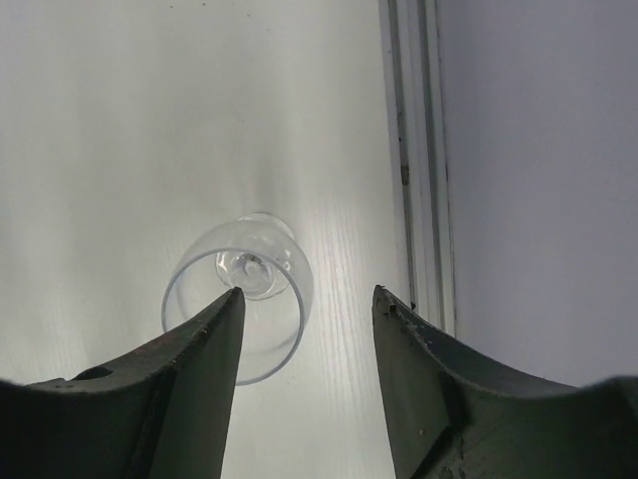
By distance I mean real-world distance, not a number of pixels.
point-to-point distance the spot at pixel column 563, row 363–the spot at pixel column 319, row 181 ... 234 millimetres.
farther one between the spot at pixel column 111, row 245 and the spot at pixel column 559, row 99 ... The spot at pixel column 111, row 245.
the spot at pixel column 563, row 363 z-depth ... 257 millimetres.
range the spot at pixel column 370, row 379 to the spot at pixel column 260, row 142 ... 248 millimetres.
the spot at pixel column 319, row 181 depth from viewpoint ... 360 millimetres.
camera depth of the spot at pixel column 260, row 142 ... 352 millimetres.
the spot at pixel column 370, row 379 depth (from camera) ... 387 millimetres.
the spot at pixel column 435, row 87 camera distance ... 379 millimetres.
